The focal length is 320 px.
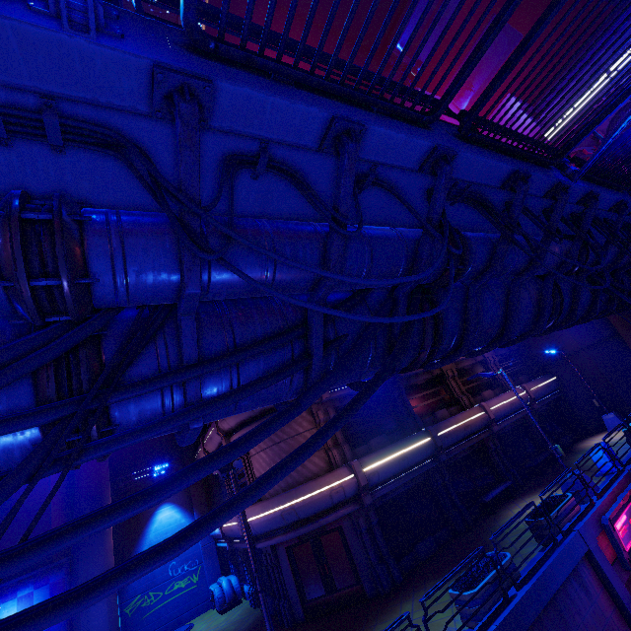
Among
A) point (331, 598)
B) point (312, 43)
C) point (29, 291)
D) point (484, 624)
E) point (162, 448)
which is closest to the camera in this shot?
point (29, 291)

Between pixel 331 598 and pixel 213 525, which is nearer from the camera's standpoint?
pixel 213 525

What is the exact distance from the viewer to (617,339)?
869 inches

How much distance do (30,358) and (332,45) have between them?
59324 mm

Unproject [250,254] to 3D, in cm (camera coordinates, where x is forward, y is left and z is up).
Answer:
(311, 64, 60)

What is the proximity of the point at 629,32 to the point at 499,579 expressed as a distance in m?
35.3

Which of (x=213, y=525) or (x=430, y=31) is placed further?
(x=430, y=31)

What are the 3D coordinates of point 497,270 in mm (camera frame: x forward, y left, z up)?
(5391, -3108, 766)

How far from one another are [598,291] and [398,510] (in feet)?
39.7

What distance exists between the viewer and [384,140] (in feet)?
11.3

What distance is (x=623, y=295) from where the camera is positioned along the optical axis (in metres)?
9.09

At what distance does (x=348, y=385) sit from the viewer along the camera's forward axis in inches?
234

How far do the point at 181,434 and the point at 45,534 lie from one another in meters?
1.73

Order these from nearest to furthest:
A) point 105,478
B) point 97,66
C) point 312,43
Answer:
point 97,66 < point 105,478 < point 312,43

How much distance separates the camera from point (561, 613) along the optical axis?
8.67 metres

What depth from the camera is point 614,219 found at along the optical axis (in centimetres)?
877

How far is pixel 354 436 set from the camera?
1591 cm

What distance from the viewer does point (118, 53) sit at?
2049mm

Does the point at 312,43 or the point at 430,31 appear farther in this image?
the point at 312,43

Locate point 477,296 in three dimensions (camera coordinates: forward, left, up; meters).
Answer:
(5.74, -2.95, 0.35)

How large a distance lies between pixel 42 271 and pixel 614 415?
29.1m

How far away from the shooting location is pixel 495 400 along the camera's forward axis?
20.0 metres

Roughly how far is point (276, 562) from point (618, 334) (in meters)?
26.2
